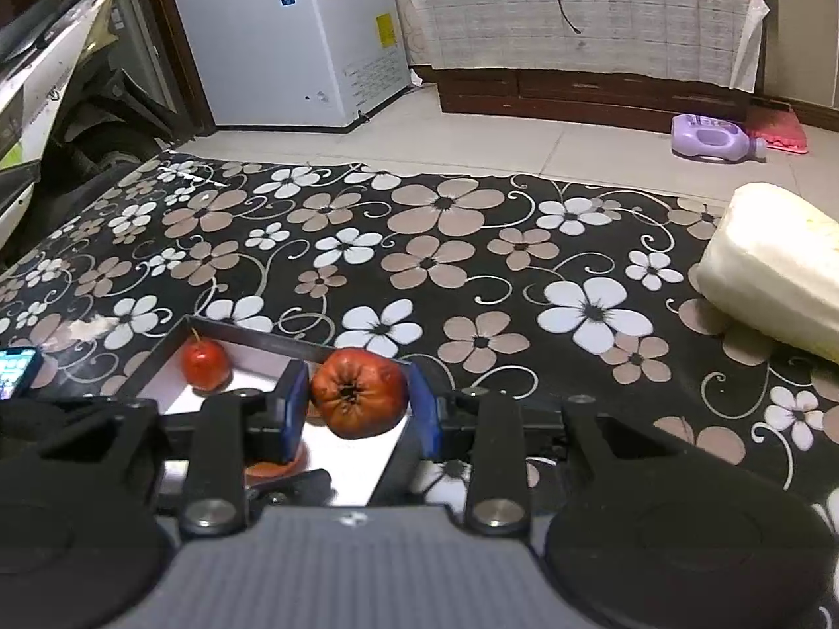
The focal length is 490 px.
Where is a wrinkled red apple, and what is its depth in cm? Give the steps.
Pixel: (358, 391)
Endpoints: (341, 438), (375, 353)
Apparent size = √((375 − 341)² + (438 − 353)²) = 92 px
Actual size ≈ 2.6 cm
Distance from the camera = focal length × actual size ÷ apparent size = 490 × 2.6 ÷ 92 = 13.8 cm
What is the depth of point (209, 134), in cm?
229.2
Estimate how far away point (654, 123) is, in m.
1.364
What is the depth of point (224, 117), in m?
2.220
